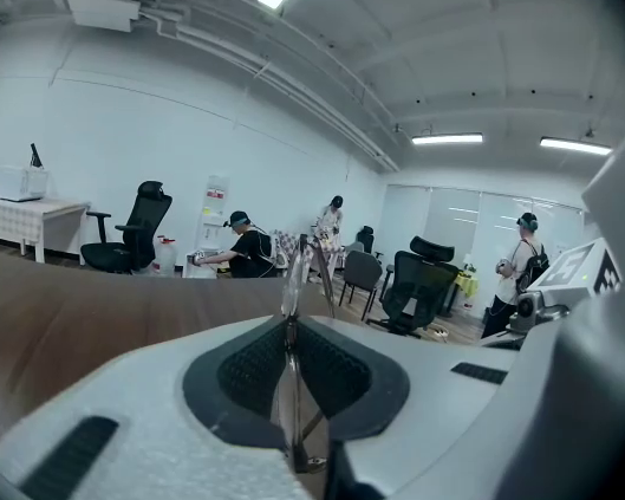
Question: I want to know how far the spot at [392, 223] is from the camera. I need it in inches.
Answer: Somewhere near 162.2 inches.

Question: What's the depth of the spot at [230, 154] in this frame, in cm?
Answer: Somewhere near 196.8 centimeters.

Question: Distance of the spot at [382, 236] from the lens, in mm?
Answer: Its depth is about 4286 millimeters.

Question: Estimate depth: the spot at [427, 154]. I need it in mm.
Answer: Depth: 3480 millimeters.

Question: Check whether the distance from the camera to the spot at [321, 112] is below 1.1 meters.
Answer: nope

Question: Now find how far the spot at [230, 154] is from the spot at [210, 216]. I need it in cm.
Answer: My estimate is 89.9 centimeters.

